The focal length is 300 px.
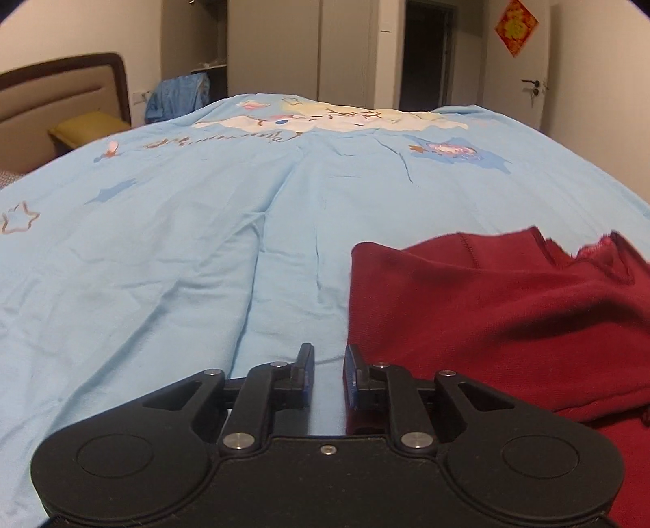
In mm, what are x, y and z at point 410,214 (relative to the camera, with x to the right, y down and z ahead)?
(83, -69, 304)

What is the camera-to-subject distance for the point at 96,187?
15.11 inches

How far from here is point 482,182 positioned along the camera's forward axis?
1.352 ft

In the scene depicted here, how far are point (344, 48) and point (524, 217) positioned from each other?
2.547m

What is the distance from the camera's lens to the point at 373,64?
2104mm

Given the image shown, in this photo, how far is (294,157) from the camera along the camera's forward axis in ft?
1.507

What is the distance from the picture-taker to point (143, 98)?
1776mm

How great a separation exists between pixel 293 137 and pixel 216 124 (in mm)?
380

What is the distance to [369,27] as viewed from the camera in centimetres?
189.0

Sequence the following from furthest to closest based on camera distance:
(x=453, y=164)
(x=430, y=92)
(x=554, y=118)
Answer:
(x=430, y=92)
(x=554, y=118)
(x=453, y=164)

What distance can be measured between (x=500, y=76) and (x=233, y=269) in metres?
2.729

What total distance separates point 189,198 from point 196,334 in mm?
213

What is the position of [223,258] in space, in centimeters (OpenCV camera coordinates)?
(-7.6, -1.6, 20.7)

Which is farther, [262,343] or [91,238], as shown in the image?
[91,238]

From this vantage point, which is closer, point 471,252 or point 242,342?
point 242,342

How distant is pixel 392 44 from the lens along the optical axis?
1972 millimetres

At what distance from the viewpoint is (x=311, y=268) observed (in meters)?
0.221

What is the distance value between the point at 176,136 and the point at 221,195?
0.581 m

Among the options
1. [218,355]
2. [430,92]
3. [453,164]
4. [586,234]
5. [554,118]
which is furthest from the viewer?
[430,92]

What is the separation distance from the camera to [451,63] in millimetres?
2955

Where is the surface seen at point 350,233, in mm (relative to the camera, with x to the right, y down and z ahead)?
(17, -41, 263)

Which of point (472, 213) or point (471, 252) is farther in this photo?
point (472, 213)

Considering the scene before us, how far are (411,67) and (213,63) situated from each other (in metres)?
2.620
